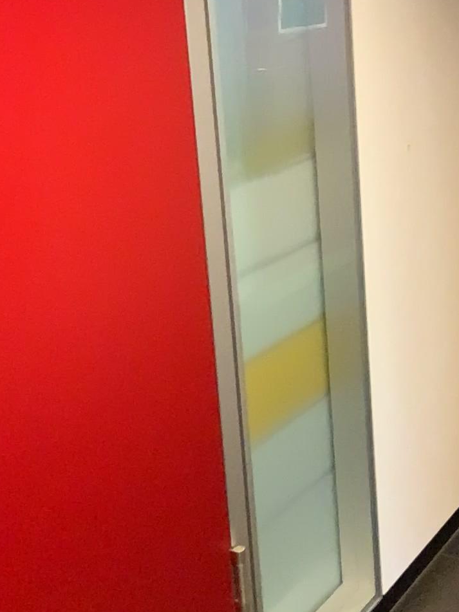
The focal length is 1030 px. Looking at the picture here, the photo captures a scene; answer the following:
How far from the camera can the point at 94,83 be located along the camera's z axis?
1407mm

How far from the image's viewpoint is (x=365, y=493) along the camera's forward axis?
2.28m

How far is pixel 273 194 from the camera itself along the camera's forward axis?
2014 mm

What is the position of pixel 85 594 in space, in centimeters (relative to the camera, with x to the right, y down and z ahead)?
(-20, 41, 153)

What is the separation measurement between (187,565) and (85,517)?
0.98ft

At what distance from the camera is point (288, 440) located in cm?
218

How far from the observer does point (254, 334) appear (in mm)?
2020

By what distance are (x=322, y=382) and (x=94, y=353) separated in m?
0.84

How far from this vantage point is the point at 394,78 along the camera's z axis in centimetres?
213

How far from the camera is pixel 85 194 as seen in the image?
4.67ft

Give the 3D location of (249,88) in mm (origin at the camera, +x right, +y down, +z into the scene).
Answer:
(37, -406, 1889)

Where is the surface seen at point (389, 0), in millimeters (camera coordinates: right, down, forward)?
(334, -635, 2081)

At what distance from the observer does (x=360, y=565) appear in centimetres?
233

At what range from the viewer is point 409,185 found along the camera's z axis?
2.23m
